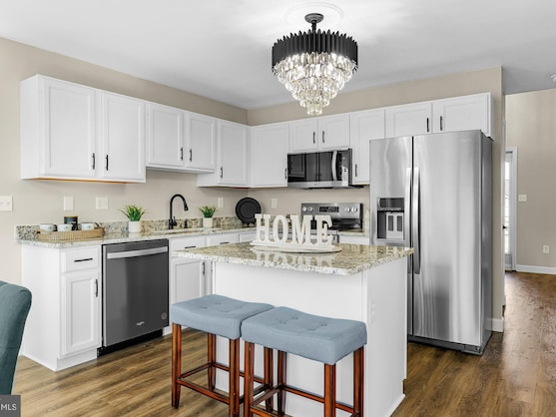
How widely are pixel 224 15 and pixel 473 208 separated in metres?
2.34

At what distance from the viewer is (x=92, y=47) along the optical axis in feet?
10.8

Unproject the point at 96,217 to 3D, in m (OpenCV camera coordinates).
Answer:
(-1.65, 0.09, 3.72)

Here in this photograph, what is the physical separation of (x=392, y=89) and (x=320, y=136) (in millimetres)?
896

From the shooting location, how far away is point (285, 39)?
254 centimetres

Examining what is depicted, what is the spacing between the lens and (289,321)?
197 centimetres

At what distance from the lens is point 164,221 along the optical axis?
14.3 feet

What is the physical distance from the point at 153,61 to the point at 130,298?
206cm

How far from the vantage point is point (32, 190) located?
327cm

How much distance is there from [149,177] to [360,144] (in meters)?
2.22

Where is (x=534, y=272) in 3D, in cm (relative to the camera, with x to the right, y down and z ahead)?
(419, 105, 677)

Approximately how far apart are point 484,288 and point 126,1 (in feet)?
11.1

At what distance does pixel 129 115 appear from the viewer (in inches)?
143

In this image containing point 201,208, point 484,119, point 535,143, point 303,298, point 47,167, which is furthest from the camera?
point 535,143

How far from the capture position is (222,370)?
2.56m

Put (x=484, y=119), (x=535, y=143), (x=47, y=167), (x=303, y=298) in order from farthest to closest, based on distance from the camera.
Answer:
1. (x=535, y=143)
2. (x=484, y=119)
3. (x=47, y=167)
4. (x=303, y=298)

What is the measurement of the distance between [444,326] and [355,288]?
5.53ft

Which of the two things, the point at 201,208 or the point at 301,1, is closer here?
the point at 301,1

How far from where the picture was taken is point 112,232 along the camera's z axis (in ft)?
12.5

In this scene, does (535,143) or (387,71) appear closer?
(387,71)

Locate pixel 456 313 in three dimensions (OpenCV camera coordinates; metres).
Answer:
(1.43, 0.85, 3.32)

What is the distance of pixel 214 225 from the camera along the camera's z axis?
4.90 metres

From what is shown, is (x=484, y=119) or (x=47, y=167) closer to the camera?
(x=47, y=167)
